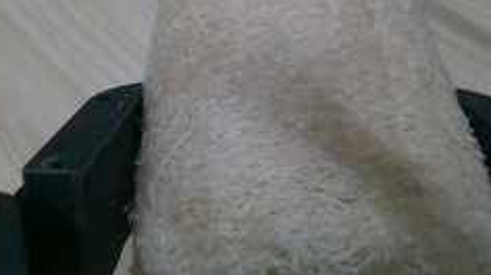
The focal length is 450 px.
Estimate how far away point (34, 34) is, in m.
0.18
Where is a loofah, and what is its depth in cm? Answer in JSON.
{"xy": [308, 134], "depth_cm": 6.8}
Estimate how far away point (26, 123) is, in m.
0.15
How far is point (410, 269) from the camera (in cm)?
5.9
